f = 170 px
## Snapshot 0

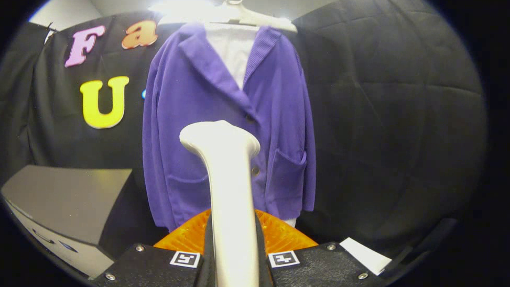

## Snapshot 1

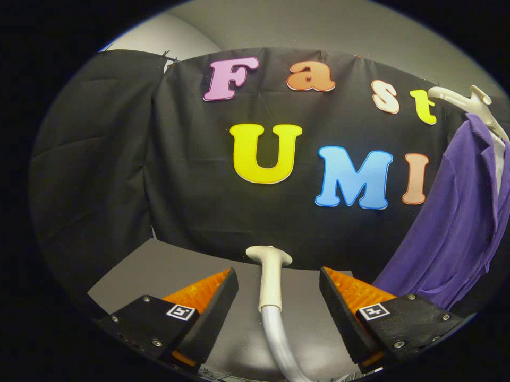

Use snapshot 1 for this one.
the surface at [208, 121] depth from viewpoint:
28in.
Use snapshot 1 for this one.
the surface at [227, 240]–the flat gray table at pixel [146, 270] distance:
22in.
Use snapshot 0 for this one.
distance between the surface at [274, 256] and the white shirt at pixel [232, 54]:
16in.
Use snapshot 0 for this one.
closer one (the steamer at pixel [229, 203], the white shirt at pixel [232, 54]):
The steamer.
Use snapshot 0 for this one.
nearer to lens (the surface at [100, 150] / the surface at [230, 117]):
The surface at [230, 117].
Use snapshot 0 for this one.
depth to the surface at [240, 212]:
4in.
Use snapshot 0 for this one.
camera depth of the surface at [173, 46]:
11in.
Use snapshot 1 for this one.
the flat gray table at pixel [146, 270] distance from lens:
11in.
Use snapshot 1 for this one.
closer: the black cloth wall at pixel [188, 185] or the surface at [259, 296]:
The surface at [259, 296].
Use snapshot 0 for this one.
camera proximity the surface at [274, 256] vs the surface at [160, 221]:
The surface at [274, 256].
